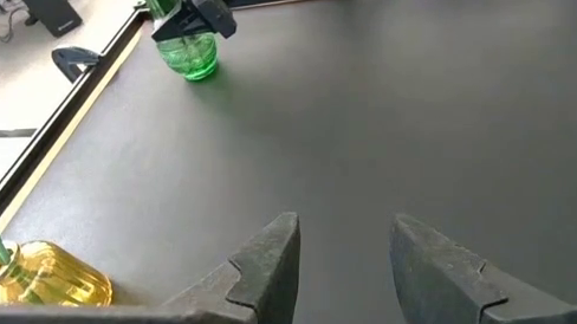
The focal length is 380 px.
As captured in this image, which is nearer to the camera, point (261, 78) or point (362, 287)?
point (362, 287)

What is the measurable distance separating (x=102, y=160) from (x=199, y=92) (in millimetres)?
146

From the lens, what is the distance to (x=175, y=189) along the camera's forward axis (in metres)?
0.418

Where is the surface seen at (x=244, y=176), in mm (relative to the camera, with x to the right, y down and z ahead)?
(-45, 15, 399)

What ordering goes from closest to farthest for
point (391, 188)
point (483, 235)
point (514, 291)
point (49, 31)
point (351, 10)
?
point (514, 291), point (483, 235), point (391, 188), point (351, 10), point (49, 31)

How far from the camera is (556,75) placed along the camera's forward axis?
1.188ft

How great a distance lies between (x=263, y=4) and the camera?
0.619m

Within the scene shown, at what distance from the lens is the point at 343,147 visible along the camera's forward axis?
0.385 meters

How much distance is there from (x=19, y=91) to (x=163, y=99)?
2.835 m

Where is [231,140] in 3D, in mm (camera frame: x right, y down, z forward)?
(-64, -25, 441)

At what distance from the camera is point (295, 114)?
43.7 cm

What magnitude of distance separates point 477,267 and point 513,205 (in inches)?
10.52

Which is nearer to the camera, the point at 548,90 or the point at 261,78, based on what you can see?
the point at 548,90

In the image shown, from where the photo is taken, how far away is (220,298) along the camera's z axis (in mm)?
62

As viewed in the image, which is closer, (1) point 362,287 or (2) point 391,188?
(1) point 362,287

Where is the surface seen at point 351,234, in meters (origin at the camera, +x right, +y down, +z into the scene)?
(0.054, 0.062, 0.322)

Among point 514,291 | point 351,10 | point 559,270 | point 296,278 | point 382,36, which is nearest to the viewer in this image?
point 514,291

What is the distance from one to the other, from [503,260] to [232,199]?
24.5 centimetres

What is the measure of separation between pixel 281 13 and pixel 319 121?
0.249m

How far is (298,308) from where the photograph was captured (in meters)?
0.296

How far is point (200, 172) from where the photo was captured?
424 millimetres

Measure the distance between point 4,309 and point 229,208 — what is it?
1.125 feet

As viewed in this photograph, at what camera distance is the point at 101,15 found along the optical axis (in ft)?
10.362
